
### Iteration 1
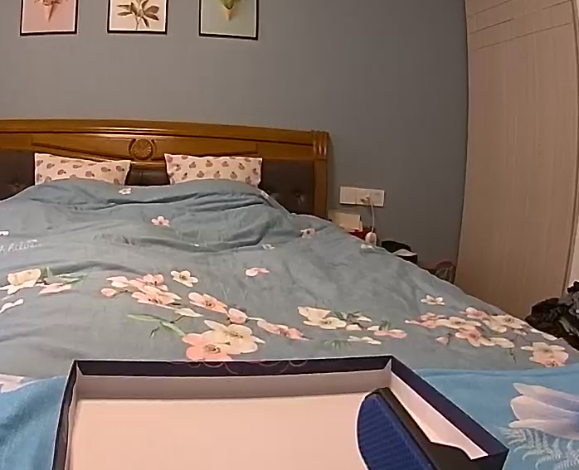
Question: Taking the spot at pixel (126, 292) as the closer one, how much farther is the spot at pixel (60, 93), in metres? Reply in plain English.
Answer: Along the optical axis, the spot at pixel (60, 93) is offset behind the spot at pixel (126, 292) by 1.45 meters.

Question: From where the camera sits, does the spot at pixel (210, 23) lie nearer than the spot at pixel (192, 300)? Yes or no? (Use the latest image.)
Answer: no

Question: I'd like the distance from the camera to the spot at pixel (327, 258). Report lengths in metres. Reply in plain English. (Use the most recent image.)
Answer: The spot at pixel (327, 258) is at a depth of 1.58 meters.


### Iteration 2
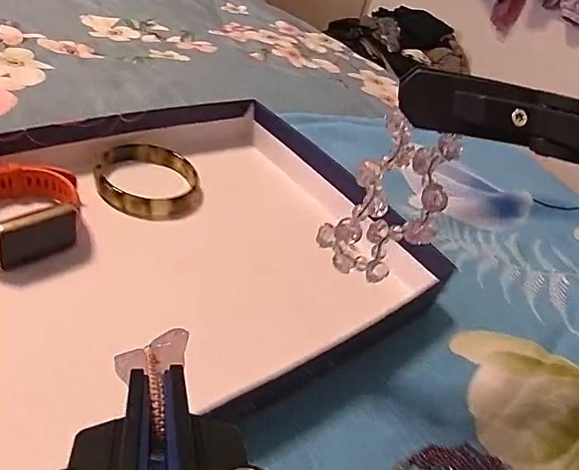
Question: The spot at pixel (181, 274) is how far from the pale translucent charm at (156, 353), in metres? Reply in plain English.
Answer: The real-world distance between the pale translucent charm at (156, 353) and the spot at pixel (181, 274) is approximately 0.12 meters.


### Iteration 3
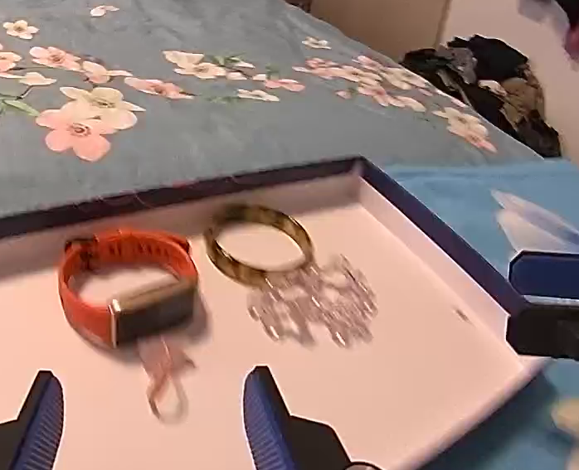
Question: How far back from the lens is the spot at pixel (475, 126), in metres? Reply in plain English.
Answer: The estimated depth of the spot at pixel (475, 126) from the camera is 0.84 meters.


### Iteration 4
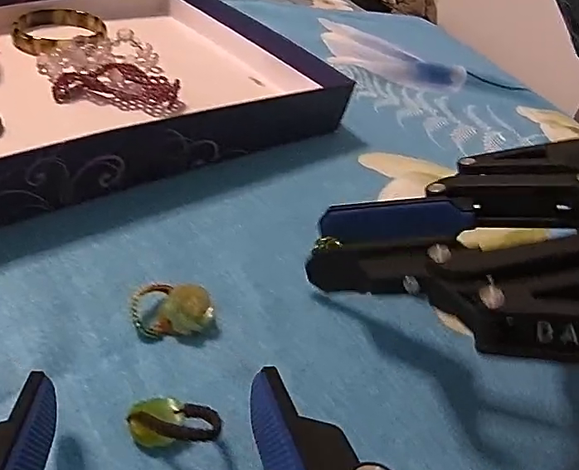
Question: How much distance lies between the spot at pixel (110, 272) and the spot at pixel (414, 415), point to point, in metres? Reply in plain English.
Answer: The spot at pixel (110, 272) and the spot at pixel (414, 415) are 0.12 meters apart.

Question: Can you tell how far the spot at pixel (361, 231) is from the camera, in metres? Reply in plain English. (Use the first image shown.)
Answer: The spot at pixel (361, 231) appears at a camera distance of 2.66 meters.

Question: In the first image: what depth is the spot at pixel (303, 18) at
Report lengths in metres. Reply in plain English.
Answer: The spot at pixel (303, 18) lies at roughly 2.49 meters from the camera.

